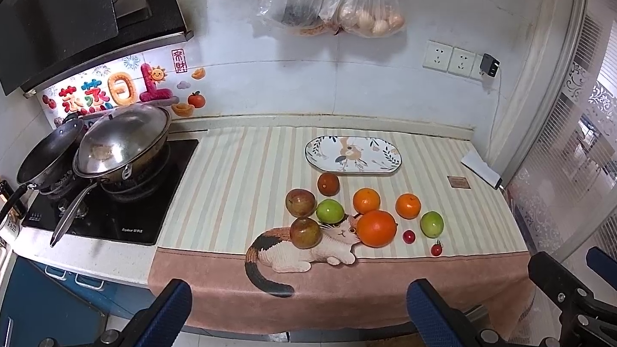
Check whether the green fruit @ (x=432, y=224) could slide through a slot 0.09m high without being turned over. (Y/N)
Y
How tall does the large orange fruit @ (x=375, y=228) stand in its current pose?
As it sits, the large orange fruit @ (x=375, y=228) is 0.062m tall.
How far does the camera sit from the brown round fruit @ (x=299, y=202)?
The z-distance from the camera to the brown round fruit @ (x=299, y=202) is 0.572m.
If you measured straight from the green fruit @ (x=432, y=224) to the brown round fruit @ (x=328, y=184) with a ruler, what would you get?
A string stretched from the green fruit @ (x=432, y=224) to the brown round fruit @ (x=328, y=184) would measure 0.264m.
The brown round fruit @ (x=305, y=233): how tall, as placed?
The brown round fruit @ (x=305, y=233) rises 0.054m from the work surface.
